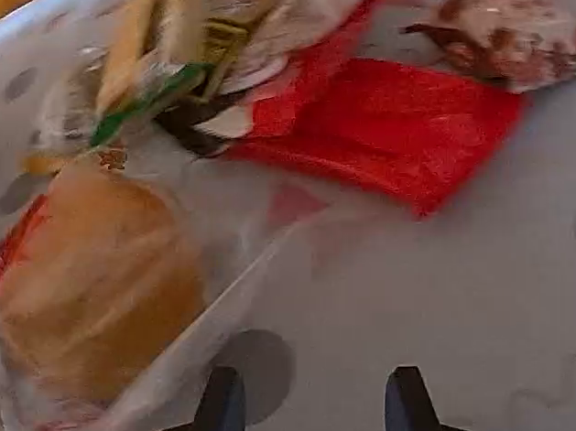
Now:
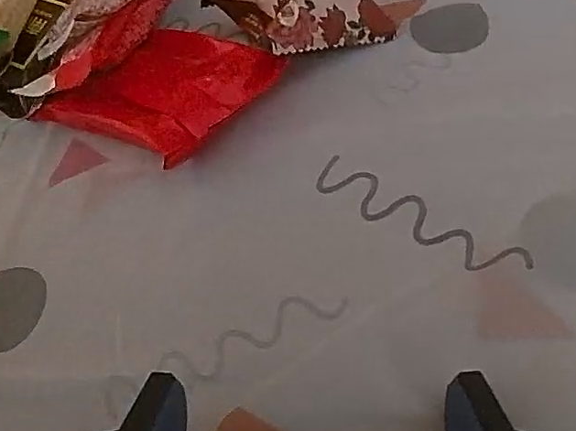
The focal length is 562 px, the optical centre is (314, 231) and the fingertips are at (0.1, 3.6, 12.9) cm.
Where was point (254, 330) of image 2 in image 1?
[543, 389]
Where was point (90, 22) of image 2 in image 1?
[293, 55]
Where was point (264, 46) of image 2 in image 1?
[488, 80]
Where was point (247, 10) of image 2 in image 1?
[452, 38]
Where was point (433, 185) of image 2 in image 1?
out of view
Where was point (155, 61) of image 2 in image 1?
[373, 97]
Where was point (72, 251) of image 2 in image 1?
[318, 309]
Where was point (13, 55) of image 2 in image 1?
[195, 89]
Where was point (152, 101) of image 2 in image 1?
[383, 142]
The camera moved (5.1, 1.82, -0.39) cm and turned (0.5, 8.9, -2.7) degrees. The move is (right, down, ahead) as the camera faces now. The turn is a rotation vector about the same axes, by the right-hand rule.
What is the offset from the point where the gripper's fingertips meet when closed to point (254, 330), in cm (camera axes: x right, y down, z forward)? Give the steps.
Same point in image 1: (543, 389)
Lens distortion: too large to triangulate
Estimated depth ≈ 14.1 cm
Right of the camera = (x − centre x) × depth ÷ focal length = (254 − 314) × 14.1 ÷ 562 = -1.5 cm
Down from the camera = (y − centre y) × depth ÷ focal length = (330 − 231) × 14.1 ÷ 562 = 2.5 cm
Offset = (right, down, depth) − fingertips = (-1.5, 2.5, 14.1) − (0.1, 3.6, 12.9) = (-1.6, -1.1, 1.2) cm
Is that point where the fingertips would close? maybe
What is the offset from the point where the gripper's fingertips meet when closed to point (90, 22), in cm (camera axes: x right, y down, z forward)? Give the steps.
Same point in image 1: (293, 55)
Lens distortion: too large to triangulate
Estimated depth ≈ 19.4 cm
Right of the camera ≈ -8.6 cm
Down from the camera ≈ -8.1 cm
Offset = (right, down, depth) − fingertips = (-8.6, -8.1, 19.4) − (0.1, 3.6, 12.9) = (-8.7, -11.7, 6.5) cm
Is that point where the fingertips would close? no
